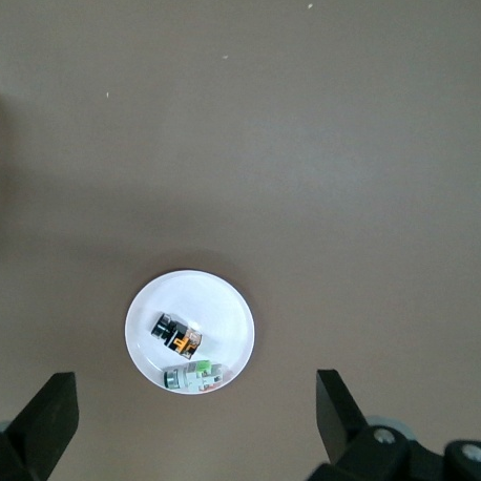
**Question:** What is the forward (approach-axis) distance from the jaw tips to the plate at (226, 308)? A rough figure will do.
**Answer:** about 41 centimetres

**Question:** In the direction the gripper is pointing, how far off is the switch at (178, 334)? A rough figure will do.
**Answer:** about 38 centimetres

**Question:** how far left-right is the plate at (226, 308) relative to the hand
A rough figure will do.
**Answer:** right: 2 centimetres

